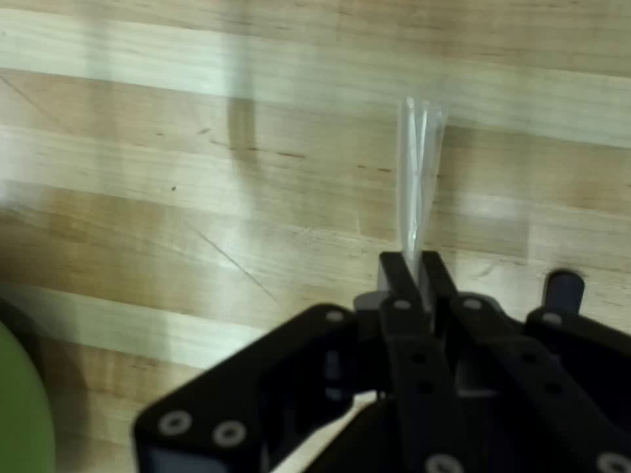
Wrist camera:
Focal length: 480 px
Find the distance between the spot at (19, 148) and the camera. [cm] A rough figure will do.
24 cm
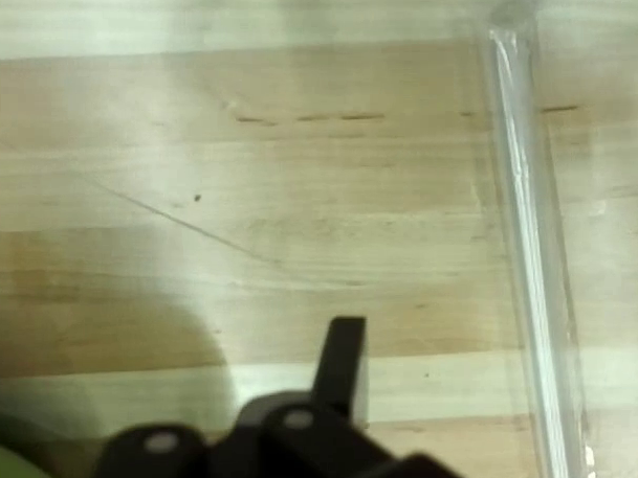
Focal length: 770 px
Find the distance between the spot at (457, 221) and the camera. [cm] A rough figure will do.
24 cm
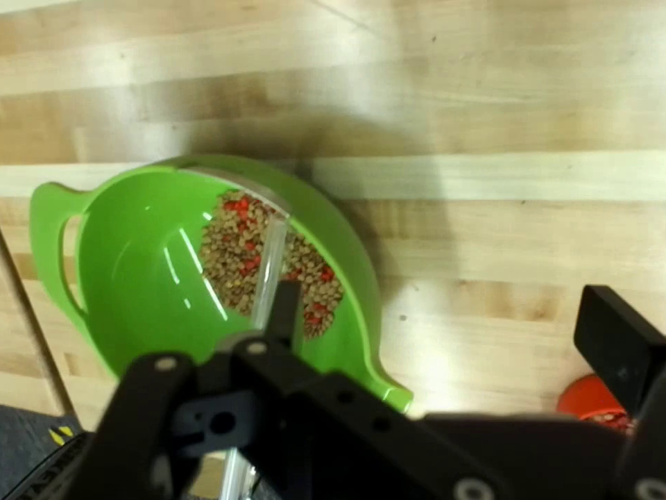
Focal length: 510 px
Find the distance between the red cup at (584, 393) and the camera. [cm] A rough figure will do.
30 cm
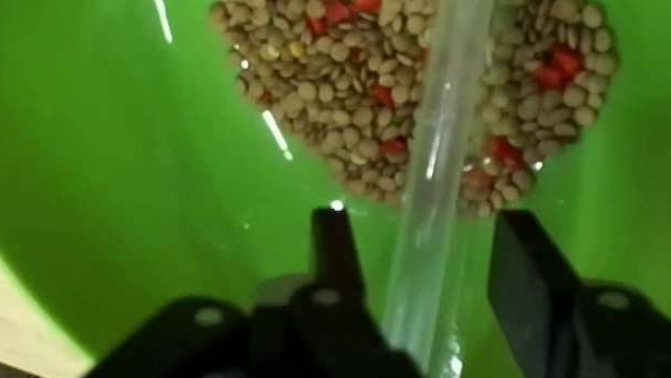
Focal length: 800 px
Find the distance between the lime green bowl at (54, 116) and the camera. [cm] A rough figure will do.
21 cm
